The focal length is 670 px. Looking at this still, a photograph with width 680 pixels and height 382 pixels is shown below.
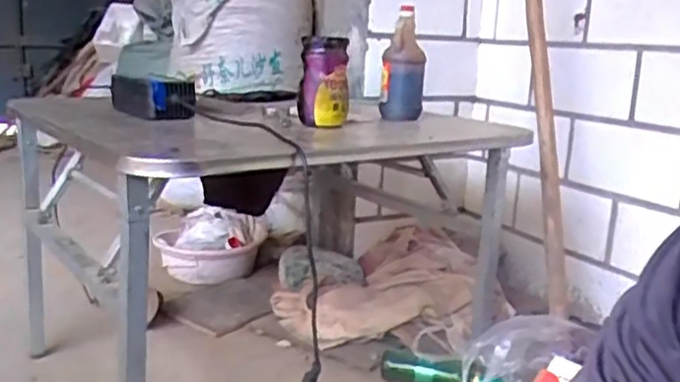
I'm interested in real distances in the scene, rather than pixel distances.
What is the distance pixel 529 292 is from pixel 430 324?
414 millimetres

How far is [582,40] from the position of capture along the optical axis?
4.673 feet

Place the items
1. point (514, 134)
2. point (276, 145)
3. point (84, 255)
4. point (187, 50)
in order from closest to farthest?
point (276, 145) → point (84, 255) → point (514, 134) → point (187, 50)

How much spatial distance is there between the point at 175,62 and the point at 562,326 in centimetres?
136.6

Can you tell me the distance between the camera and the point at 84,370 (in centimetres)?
139.9

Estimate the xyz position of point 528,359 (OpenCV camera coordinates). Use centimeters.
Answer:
(37.4, 33.5, 133.3)

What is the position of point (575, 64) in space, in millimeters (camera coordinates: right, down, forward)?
(496, -267, 1419)

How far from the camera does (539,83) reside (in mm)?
1365

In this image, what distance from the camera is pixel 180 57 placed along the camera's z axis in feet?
6.880

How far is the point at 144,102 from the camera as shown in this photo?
109.5cm

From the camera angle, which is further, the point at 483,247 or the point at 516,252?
the point at 516,252

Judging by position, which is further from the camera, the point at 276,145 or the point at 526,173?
the point at 526,173

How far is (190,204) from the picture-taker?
2.434m

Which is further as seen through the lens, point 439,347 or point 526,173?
point 526,173

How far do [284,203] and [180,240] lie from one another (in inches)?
12.52

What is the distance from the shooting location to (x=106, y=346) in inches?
58.75

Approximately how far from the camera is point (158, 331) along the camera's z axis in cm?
154.9

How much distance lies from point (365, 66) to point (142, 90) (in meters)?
0.663

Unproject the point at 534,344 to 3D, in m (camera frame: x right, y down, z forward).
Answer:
(0.382, 0.301, 1.322)

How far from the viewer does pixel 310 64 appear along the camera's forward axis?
1070 millimetres

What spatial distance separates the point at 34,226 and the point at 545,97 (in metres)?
1.003

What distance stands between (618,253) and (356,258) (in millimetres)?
663

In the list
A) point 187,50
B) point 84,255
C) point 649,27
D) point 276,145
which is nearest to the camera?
point 276,145
